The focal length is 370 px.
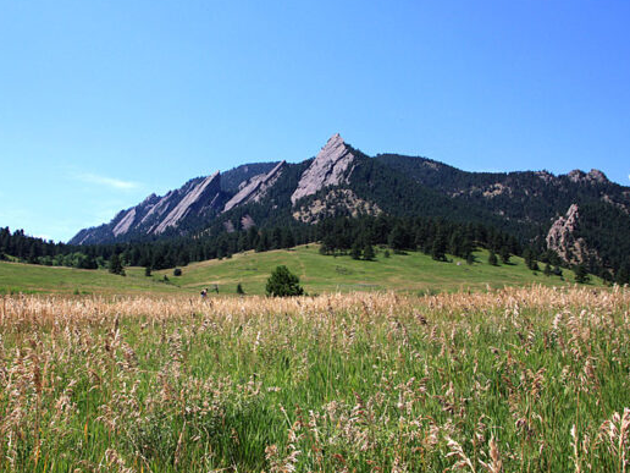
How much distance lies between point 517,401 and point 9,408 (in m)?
4.58

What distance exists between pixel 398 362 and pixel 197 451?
285 centimetres

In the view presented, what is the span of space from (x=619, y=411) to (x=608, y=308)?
477 centimetres

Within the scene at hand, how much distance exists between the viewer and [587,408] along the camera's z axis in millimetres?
3517

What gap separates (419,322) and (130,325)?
6993 mm

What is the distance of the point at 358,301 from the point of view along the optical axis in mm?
9638

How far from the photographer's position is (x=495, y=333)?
20.2ft

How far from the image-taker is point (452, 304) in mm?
8949

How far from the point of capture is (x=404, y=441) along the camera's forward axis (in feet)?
8.53

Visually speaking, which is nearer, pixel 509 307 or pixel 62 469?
pixel 62 469

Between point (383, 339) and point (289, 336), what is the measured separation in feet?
5.50

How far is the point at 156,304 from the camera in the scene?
12.4 m

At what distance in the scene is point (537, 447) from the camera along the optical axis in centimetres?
271

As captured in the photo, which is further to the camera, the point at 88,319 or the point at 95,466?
the point at 88,319

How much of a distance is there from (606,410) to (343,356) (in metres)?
2.96

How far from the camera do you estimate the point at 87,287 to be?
194 feet

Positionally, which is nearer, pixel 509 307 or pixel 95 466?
pixel 95 466

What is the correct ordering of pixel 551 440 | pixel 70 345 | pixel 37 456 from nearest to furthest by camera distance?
pixel 37 456, pixel 551 440, pixel 70 345

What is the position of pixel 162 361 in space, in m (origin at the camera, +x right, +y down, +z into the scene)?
(-2.23, 1.84, 5.31)

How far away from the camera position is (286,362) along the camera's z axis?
5551mm

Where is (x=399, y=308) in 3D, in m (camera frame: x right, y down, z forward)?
(2.09, 1.81, 9.12)

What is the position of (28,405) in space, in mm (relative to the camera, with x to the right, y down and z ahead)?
(-2678, 1586, 3350)

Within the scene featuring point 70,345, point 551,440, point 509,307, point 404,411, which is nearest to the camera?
point 551,440
